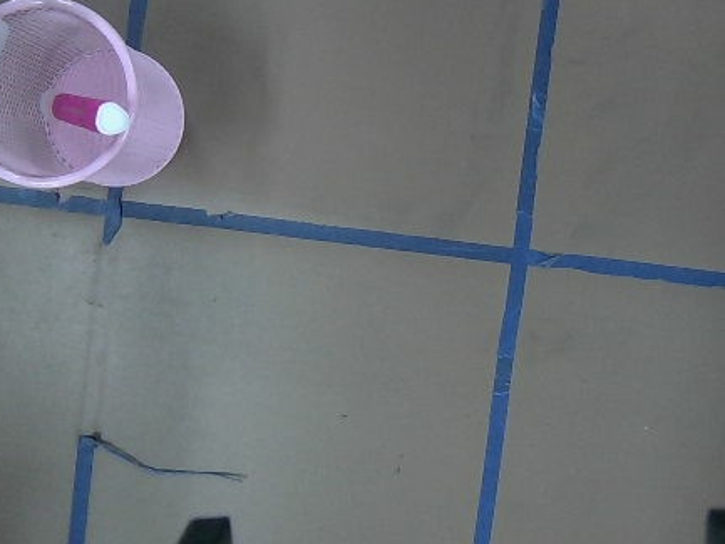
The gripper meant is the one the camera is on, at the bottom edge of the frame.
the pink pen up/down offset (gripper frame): 9.6cm up
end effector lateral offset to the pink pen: 14.5cm left
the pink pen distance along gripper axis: 19.7cm
